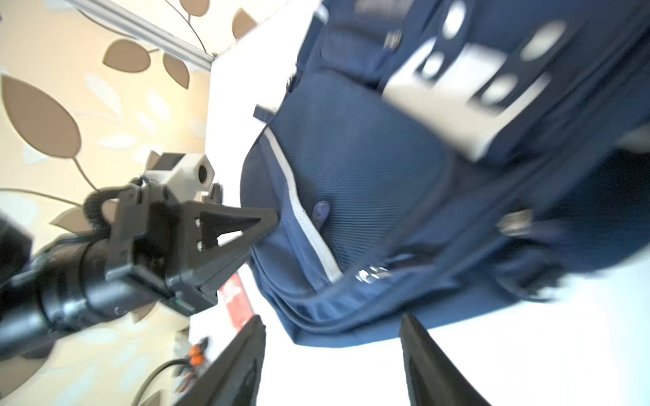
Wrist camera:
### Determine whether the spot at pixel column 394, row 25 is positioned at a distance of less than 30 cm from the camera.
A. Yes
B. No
A. Yes

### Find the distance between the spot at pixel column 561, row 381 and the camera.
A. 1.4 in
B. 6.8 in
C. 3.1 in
B. 6.8 in

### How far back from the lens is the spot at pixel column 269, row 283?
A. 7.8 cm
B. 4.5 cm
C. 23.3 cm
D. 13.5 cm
C. 23.3 cm

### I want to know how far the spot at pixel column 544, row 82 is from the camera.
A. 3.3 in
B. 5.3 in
B. 5.3 in

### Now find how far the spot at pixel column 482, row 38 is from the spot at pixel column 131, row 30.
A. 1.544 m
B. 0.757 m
B. 0.757 m

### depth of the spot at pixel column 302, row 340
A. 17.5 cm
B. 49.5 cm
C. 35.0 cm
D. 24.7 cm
D. 24.7 cm

